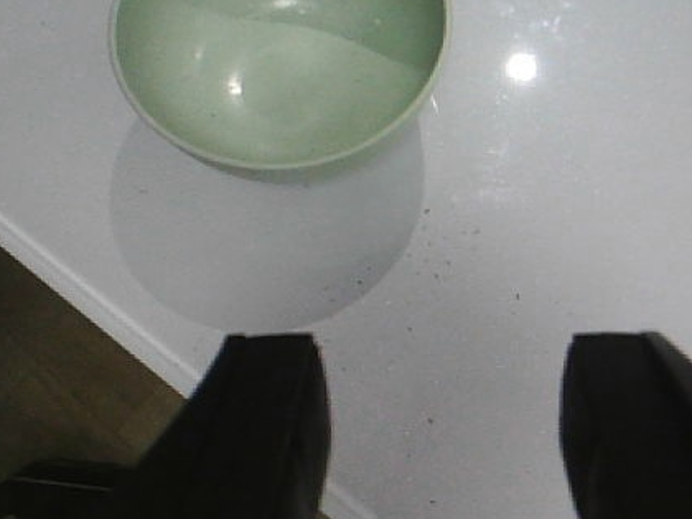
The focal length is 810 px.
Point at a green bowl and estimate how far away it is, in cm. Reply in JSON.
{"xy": [277, 22], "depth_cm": 37.2}
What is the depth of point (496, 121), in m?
0.370
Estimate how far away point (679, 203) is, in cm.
35.6
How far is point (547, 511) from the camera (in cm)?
30.5
